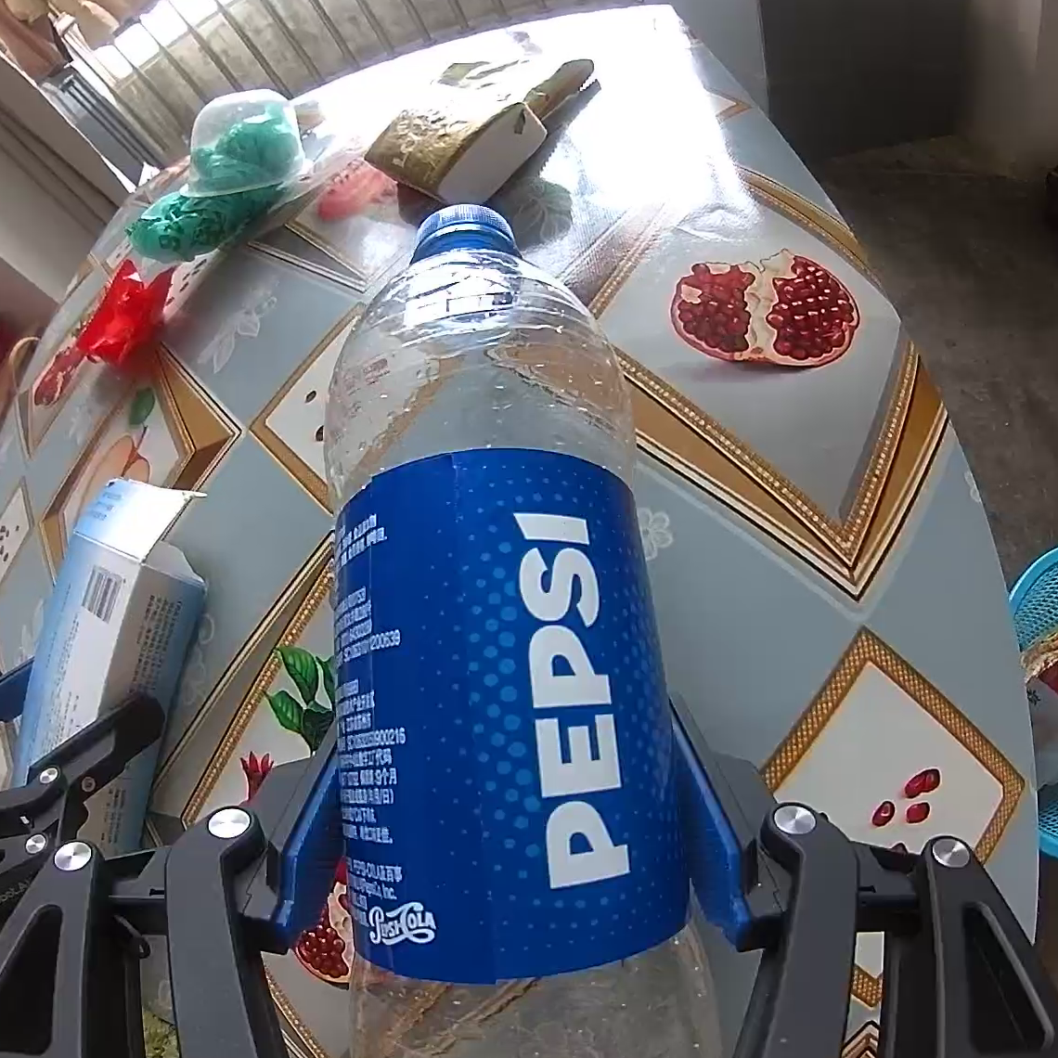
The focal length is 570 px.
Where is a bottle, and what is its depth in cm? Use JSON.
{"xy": [572, 876], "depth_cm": 7.3}
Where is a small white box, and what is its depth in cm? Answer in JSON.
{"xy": [123, 608], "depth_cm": 15.1}
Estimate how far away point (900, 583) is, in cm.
11.6
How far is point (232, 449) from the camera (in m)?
0.21
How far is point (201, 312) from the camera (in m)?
0.26
